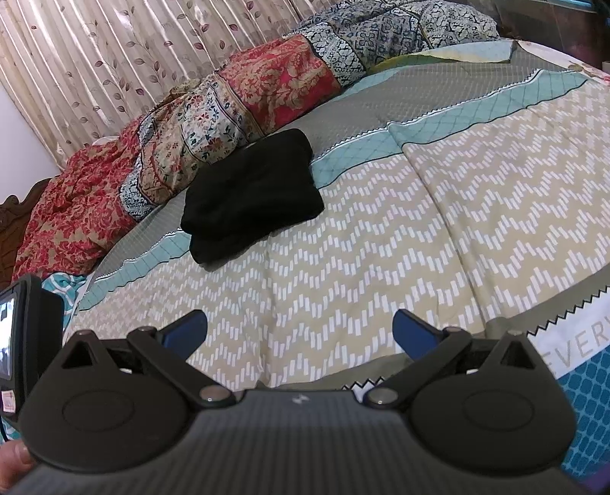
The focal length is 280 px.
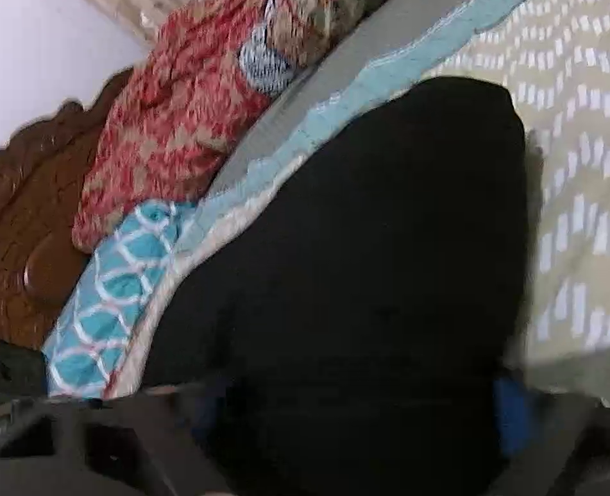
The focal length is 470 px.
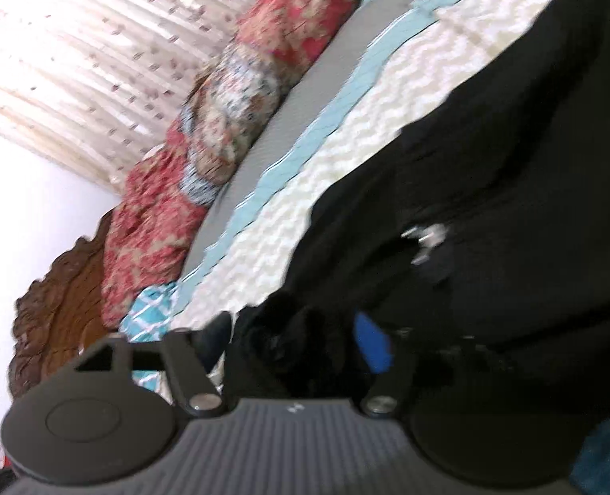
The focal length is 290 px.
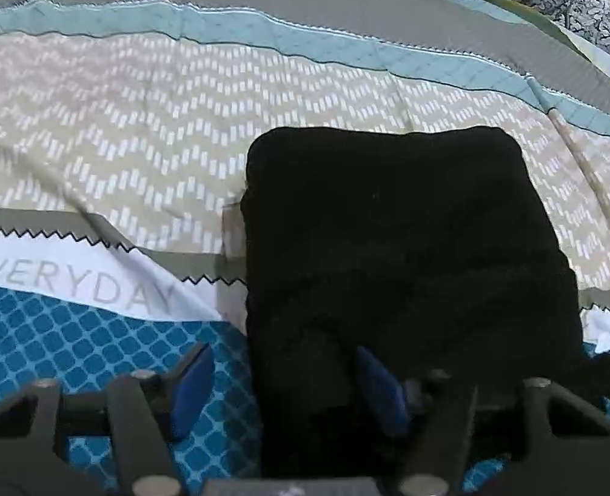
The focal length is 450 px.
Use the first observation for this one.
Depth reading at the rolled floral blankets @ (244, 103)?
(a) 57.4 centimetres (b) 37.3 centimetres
(a) 57.4 centimetres
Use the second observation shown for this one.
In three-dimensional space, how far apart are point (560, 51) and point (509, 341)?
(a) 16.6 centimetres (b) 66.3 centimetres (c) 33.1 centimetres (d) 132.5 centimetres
(a) 16.6 centimetres
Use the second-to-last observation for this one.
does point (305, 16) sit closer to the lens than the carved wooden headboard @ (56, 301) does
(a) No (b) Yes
(b) Yes
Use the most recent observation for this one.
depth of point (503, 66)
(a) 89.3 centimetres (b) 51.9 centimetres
(b) 51.9 centimetres
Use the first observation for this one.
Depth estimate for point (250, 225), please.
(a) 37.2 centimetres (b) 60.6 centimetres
(a) 37.2 centimetres
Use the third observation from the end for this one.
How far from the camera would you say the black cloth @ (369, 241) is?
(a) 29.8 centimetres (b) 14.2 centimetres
(b) 14.2 centimetres
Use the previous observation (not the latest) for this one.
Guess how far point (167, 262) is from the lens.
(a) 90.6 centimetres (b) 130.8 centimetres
(a) 90.6 centimetres
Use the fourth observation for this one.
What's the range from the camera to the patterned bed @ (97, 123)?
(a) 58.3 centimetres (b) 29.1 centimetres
(b) 29.1 centimetres
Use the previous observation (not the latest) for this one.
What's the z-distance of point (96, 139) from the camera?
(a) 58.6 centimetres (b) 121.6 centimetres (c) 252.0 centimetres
(b) 121.6 centimetres
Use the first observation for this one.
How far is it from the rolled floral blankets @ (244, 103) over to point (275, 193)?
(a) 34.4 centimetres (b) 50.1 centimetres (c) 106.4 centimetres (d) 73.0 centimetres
(a) 34.4 centimetres
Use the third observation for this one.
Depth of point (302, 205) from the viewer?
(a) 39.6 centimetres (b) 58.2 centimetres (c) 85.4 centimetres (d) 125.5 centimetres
(a) 39.6 centimetres
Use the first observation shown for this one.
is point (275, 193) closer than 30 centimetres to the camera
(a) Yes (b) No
(b) No
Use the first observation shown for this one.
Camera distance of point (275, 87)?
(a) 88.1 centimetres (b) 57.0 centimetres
(b) 57.0 centimetres
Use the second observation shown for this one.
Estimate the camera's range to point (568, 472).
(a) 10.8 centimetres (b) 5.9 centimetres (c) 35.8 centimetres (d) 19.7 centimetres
(b) 5.9 centimetres
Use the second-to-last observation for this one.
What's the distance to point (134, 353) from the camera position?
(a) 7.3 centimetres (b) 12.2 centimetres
(a) 7.3 centimetres
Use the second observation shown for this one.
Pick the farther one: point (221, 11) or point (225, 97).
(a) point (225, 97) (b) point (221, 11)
(b) point (221, 11)
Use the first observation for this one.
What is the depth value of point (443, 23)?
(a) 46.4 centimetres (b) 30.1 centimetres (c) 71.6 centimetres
(a) 46.4 centimetres
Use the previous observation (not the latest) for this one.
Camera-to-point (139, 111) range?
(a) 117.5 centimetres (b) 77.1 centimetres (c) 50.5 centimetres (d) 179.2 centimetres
(a) 117.5 centimetres
